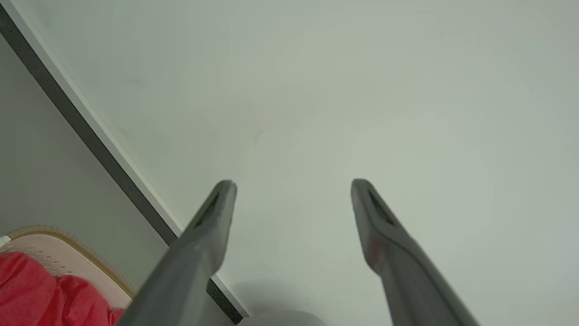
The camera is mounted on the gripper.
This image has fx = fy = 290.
Query: in the picture how much farther away the point at (453, 85) is than the clothing at (8, 310)
I need it in m.
Result: 0.208
Query: dist the basket at (59, 251) to the clothing at (8, 310), in m?
Result: 0.085
Query: Give me the depth of the basket at (59, 251). I need it in m.
Result: 0.387
Query: If I drew a straight line from the point at (115, 247) to the point at (274, 8), how long would it be, in m?
Result: 0.560
